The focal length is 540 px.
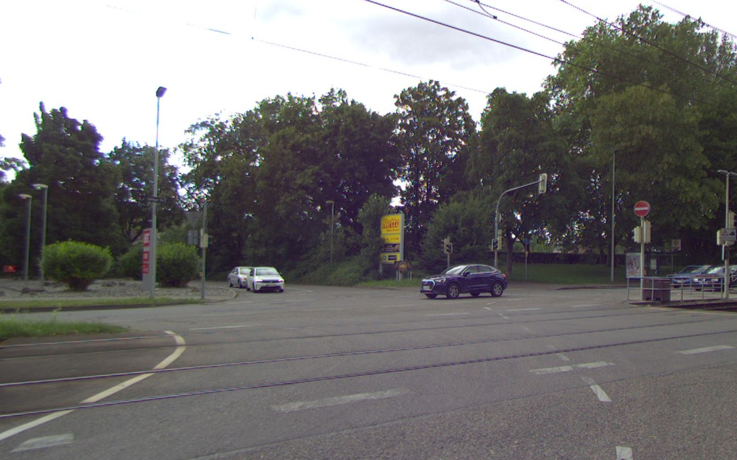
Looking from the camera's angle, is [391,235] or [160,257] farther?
[391,235]

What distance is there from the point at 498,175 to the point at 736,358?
3443 cm

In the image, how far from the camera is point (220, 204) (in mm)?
55832

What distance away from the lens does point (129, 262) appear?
143 ft

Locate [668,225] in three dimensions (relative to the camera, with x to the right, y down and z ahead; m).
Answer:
(27.80, -0.45, 47.74)

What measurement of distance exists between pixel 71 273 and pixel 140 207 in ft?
147

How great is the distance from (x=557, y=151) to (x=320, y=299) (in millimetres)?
27945

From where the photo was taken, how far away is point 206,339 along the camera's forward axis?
336 inches

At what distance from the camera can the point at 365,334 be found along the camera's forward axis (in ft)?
29.4

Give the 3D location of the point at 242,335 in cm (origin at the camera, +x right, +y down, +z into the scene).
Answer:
(-202, 165, 896)

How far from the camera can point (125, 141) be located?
7144 centimetres

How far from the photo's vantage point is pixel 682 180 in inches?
1575

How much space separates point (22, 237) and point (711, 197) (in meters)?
53.7

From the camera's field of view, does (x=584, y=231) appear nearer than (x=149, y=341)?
No

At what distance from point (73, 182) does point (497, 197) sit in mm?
36267

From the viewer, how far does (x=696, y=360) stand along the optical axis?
22.7 ft

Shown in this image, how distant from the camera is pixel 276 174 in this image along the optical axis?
157 feet

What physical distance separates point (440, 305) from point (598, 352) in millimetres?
7775

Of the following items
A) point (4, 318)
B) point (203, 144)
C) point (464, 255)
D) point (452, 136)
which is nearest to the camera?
point (4, 318)

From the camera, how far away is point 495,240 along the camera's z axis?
3248cm

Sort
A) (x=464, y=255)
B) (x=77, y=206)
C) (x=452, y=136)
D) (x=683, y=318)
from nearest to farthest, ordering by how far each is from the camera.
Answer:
(x=683, y=318), (x=464, y=255), (x=77, y=206), (x=452, y=136)

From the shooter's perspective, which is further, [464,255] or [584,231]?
[584,231]

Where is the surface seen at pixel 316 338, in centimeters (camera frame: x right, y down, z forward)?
(-81, 165, 859)
